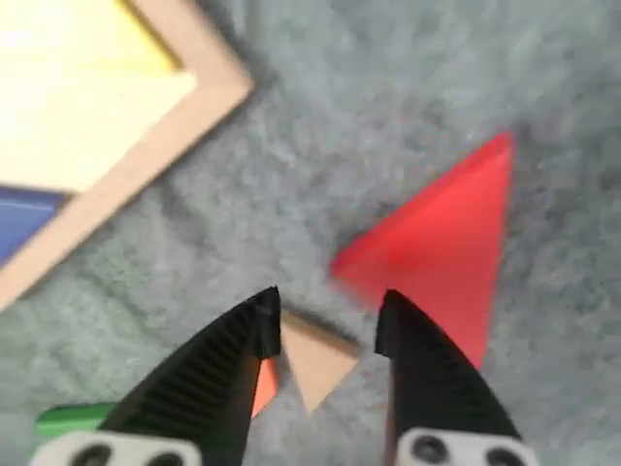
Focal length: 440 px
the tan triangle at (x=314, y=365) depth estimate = 15.7 cm
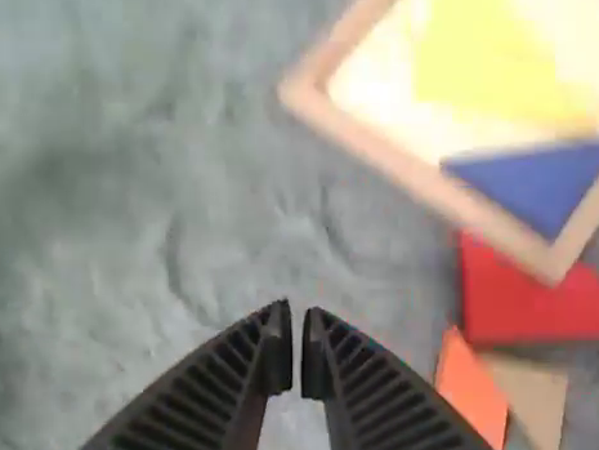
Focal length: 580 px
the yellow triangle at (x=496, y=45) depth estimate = 22.7 cm
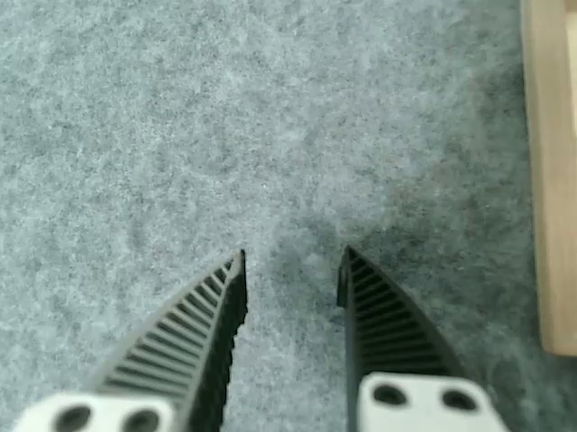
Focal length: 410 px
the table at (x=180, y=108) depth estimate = 16.1 cm
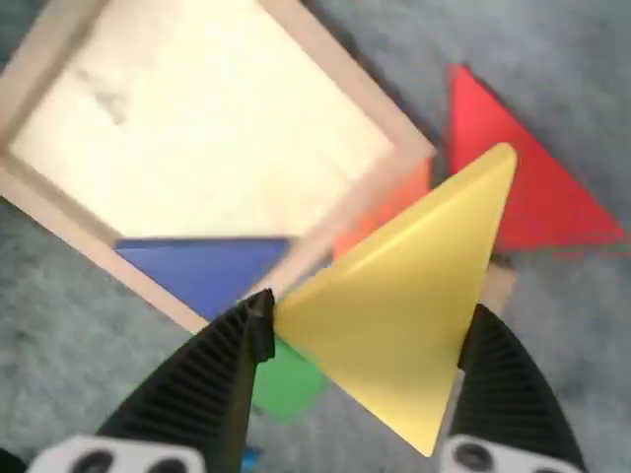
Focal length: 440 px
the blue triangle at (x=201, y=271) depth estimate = 17.4 cm
